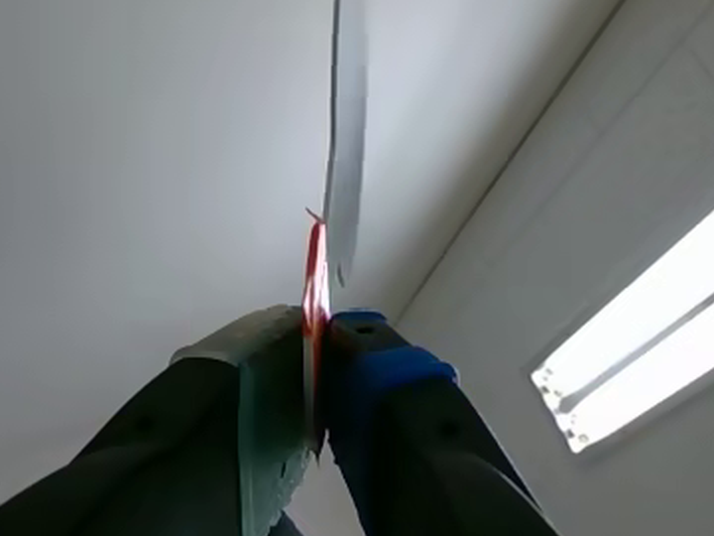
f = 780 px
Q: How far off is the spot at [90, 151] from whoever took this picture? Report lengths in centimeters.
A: 136
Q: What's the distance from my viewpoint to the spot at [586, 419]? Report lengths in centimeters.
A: 183
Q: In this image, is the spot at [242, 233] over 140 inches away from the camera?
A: Nope
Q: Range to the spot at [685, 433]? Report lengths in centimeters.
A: 160
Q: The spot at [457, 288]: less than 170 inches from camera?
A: Yep
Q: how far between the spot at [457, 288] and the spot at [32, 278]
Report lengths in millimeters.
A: 1139
